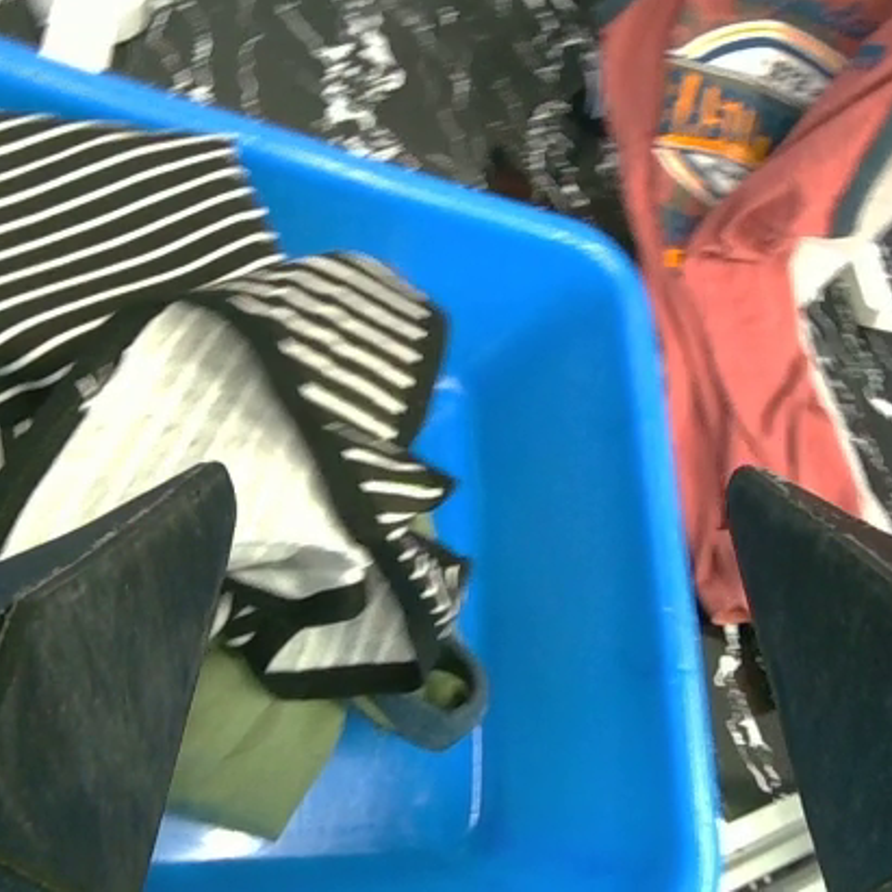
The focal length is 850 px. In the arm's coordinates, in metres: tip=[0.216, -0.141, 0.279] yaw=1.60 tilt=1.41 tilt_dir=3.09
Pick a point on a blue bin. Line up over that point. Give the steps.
Blue bin: at (578, 788)
Going straight down, the gripper lands at: (228, 671)
Gap right in the picture: about 0.152 m
Gap up in the picture: about -0.029 m
Picture right, in the arm's axes = (cos(yaw), sin(yaw)) = (cos(1.60), sin(1.60)) = (-0.029, 1.000)
Picture up, in the arm's axes = (-sin(yaw), cos(yaw)) = (-1.000, -0.029)
Move = gap right * picture right + gap up * picture up = 0.152 * (-0.029, 1.000) + (-0.029) * (-1.000, -0.029) = (0.025, 0.153) m
Target = tip + move = (0.216, -0.141) + (0.025, 0.153) = (0.241, 0.012) m
Length of the move = sqrt(0.025^2 + 0.153^2) = 0.155 m
Already lined up (within 0.02 m)? 0.155 >= 0.02, so no
